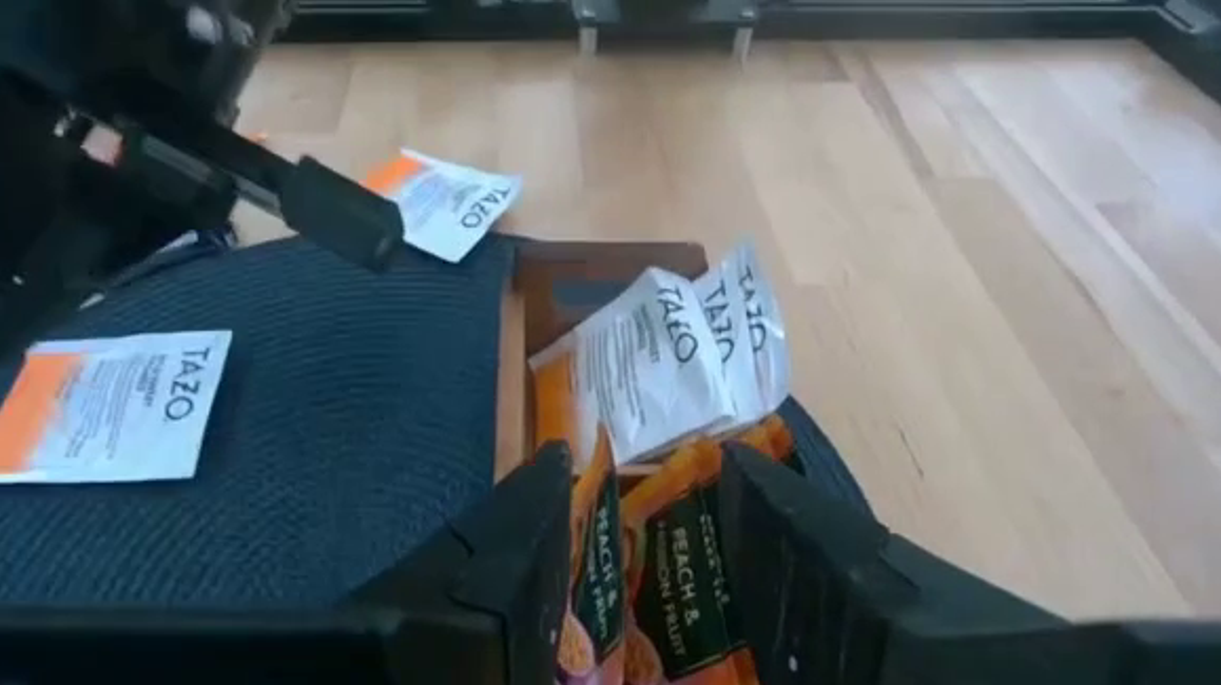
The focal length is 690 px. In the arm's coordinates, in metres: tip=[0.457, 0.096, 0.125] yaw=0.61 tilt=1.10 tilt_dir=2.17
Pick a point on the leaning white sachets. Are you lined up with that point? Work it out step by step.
Leaning white sachets: pixel (673, 355)
Spot straight below the gripper: (628, 668)
Error right in the picture ≈ 0.019 m
Error up in the picture ≈ 0.097 m
Picture right, in the arm's axes = (cos(yaw), sin(yaw)) = (cos(0.61), sin(0.61)) = (0.820, 0.573)
Picture up, in the arm's axes = (-sin(yaw), cos(yaw)) = (-0.573, 0.820)
Move = error right × picture right + error up × picture up = 0.019 × (0.820, 0.573) + 0.097 × (-0.573, 0.820) = (-0.040, 0.090) m
New position = tip + move = (0.457, 0.096) + (-0.040, 0.090) = (0.417, 0.186) m
Distance to move = √((-0.040)² + 0.090²) = 0.098 m
Lined up (within 0.02 m)? 0.098 ≥ 0.02, so no
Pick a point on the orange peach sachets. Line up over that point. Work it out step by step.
Orange peach sachets: pixel (648, 605)
Spot straight below the gripper: (628, 668)
Error right in the picture ≈ 0.005 m
Error up in the picture ≈ 0.015 m
Picture right, in the arm's axes = (cos(yaw), sin(yaw)) = (cos(0.61), sin(0.61)) = (0.820, 0.573)
Picture up, in the arm's axes = (-sin(yaw), cos(yaw)) = (-0.573, 0.820)
Move = error right × picture right + error up × picture up = 0.005 × (0.820, 0.573) + 0.015 × (-0.573, 0.820) = (-0.004, 0.015) m
New position = tip + move = (0.457, 0.096) + (-0.004, 0.015) = (0.453, 0.111) m
Distance to move = √((-0.004)² + 0.015²) = 0.016 m
Lined up before the move (within 0.02 m)? 0.016 < 0.02, so yes
